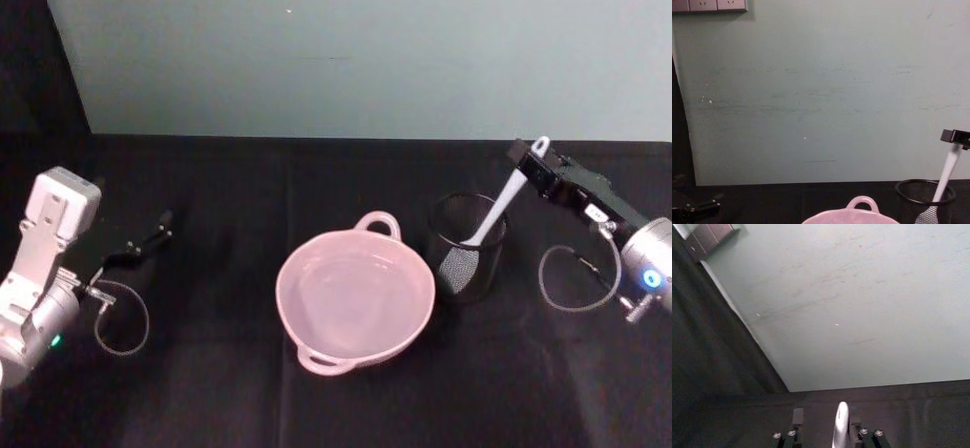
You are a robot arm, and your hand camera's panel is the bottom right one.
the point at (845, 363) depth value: 34.0 inches
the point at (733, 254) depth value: 31.4 inches
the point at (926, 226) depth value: 21.1 inches
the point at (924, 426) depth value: 13.2 inches
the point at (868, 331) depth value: 29.5 inches
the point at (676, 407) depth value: 32.3 inches
